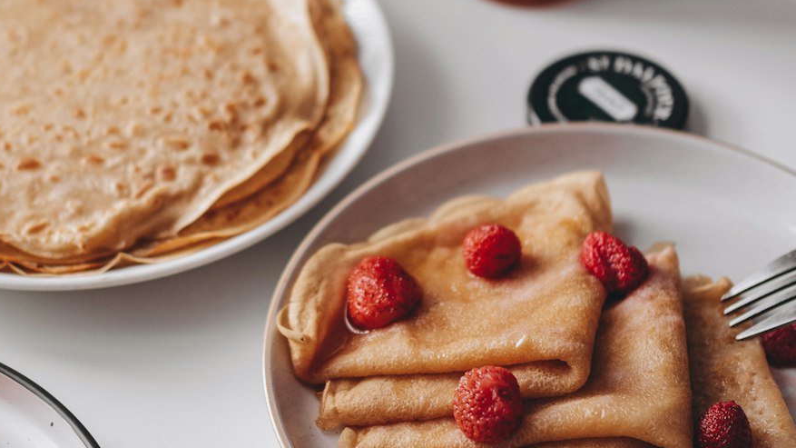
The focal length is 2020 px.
max dimension of the black jar lid seen at <607, 91>: 5.2 centimetres
closest to lens, the folded crepe seen at <567, 423> or the black jar lid seen at <607, 91>: The folded crepe
